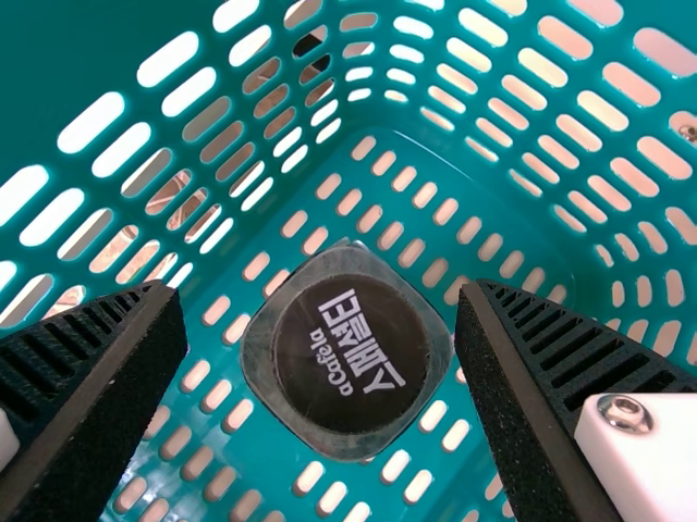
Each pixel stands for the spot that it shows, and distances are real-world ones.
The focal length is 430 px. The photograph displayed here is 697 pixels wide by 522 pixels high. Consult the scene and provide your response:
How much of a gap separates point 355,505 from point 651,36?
0.891 feet

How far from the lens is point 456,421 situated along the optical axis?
0.261 m

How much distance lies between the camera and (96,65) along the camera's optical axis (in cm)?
12.7

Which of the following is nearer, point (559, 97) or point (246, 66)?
point (246, 66)

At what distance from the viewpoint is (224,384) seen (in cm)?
26.0

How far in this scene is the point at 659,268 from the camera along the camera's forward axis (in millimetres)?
218

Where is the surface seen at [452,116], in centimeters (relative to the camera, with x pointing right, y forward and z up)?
(6.4, 26.0, 8.4)

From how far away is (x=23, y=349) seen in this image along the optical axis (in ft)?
0.277

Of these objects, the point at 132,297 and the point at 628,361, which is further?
the point at 132,297

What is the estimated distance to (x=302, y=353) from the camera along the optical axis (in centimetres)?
10.2

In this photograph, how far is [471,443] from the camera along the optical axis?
0.258 meters

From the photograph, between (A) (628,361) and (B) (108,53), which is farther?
(B) (108,53)

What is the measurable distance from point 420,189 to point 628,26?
0.483 ft

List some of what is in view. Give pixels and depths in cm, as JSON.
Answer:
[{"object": "black-capped bottle", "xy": [351, 364], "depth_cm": 10.2}]

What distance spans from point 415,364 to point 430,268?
0.181 m

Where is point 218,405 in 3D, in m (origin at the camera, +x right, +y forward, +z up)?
(-0.079, 0.257, -0.092)

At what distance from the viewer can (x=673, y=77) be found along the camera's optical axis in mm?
165
